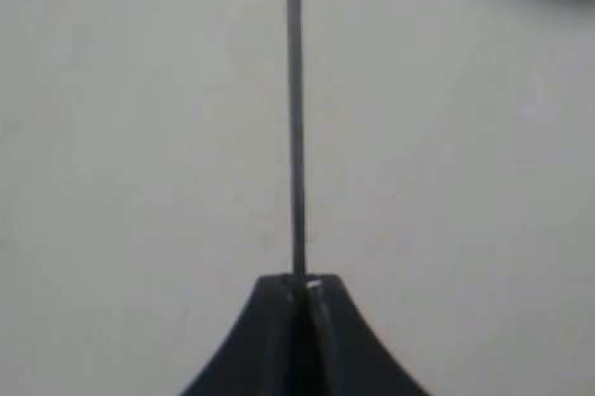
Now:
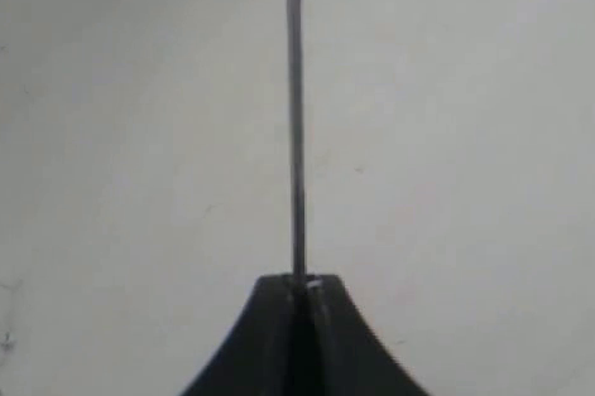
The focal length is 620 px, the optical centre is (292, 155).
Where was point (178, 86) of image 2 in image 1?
[124, 207]
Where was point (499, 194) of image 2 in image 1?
[454, 229]
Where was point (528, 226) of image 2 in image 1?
[493, 253]
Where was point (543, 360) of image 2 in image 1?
[550, 381]
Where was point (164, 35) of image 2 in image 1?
[99, 165]
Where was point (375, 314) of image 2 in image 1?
hidden
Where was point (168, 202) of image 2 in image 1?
[147, 313]
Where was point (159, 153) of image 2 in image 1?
[126, 271]
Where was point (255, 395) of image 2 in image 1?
on the gripper
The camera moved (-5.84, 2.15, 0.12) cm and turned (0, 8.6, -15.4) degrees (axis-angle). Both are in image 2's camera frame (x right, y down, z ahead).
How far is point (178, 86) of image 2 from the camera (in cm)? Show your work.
Match in image 1: (124, 207)
Lens distortion: small
With the camera's turn undone = (124, 207) rotated by (0, -8.6, 15.4) degrees = (12, 148)
Shift in x = 12 - 178 = -166 px
Pixels from centre = 12 - 292 = -280 px
Depth = (focal length * move right - pixels from centre * move ahead) / shift = (620 * (-5.84) - (-280) * 0.12) / (-166) = (-3620.8 - (-33.6)) / (-166) = -3587.2 / (-166) = 21.6 cm
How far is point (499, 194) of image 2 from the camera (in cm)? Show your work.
Match in image 1: (454, 229)
Lens distortion: small
With the camera's turn undone = (454, 229) rotated by (0, -8.6, 15.4) degrees = (334, 254)
Shift in x = 334 - 499 = -165 px
Pixels from centre = 334 - 292 = 42 px
Depth = (focal length * move right - pixels from centre * move ahead) / shift = (620 * (-5.84) - 42 * 0.12) / (-165) = (-3620.8 - 5.04) / (-165) = -3625.84 / (-165) = 22.0 cm
